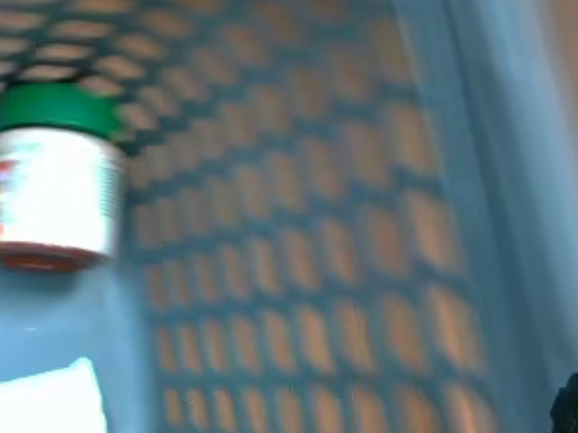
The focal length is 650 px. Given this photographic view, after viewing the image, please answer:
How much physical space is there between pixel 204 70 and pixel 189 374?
0.519ft

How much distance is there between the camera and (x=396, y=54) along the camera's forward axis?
0.24m

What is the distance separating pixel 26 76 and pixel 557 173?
250 mm

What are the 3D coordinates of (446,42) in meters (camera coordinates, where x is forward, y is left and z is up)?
(0.229, -0.055, 0.061)

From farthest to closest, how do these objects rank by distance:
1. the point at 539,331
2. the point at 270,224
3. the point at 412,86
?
1. the point at 270,224
2. the point at 412,86
3. the point at 539,331

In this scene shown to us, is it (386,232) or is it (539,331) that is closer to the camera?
(539,331)

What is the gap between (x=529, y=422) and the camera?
0.723 feet

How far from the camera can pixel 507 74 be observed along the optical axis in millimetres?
219

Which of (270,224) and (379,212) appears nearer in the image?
(379,212)

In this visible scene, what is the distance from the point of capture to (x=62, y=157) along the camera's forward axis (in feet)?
1.04

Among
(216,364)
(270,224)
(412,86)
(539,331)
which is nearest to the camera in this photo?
(539,331)

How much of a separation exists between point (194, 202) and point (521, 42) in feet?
0.58

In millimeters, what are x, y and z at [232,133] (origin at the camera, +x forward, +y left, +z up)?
(307, 28, 40)

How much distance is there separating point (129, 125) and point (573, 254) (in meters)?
0.23

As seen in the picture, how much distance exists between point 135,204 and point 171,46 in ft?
0.34

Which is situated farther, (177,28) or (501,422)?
(177,28)

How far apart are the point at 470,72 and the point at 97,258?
0.677 feet

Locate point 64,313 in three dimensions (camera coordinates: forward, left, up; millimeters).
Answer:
(346, 124, -53)

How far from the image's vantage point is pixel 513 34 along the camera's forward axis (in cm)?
21.9

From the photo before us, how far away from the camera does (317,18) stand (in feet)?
0.85

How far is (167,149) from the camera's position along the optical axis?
34.2 centimetres

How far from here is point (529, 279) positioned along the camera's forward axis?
21.8 cm

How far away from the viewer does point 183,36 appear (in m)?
0.30
